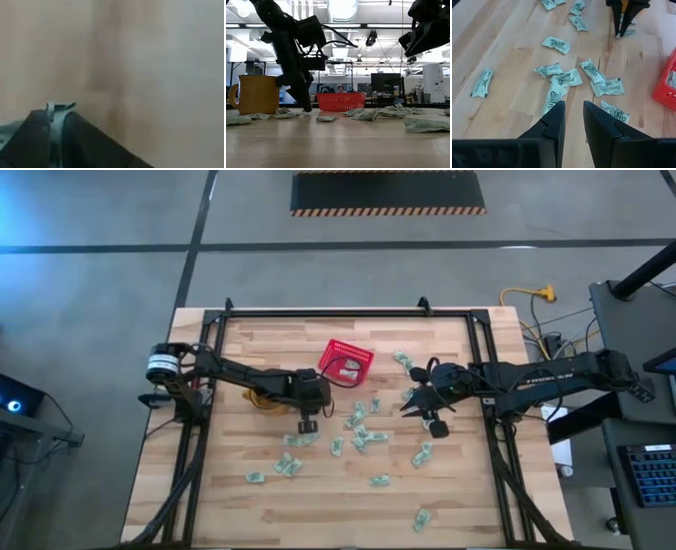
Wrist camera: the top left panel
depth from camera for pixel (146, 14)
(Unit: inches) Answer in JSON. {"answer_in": 4.6}
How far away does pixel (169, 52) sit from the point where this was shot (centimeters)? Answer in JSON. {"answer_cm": 11.9}
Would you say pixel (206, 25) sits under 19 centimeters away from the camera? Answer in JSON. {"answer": true}
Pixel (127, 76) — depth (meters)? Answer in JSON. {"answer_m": 0.117}
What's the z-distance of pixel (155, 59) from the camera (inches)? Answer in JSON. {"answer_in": 4.7}
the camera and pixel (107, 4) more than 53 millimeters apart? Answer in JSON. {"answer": true}
